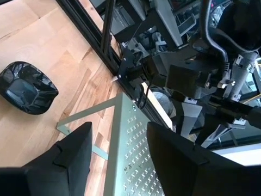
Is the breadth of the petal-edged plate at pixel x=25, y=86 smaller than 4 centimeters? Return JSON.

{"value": false}

